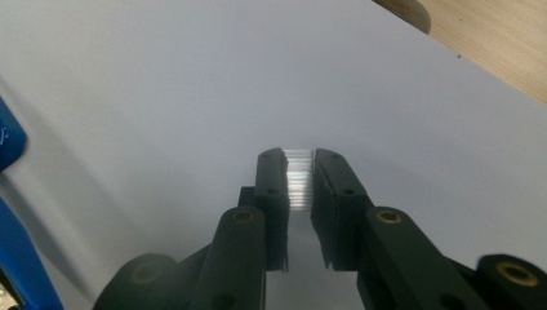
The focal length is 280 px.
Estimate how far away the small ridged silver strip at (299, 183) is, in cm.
10.4
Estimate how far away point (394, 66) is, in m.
0.146
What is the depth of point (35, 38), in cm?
15.4
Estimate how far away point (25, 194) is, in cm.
12.6
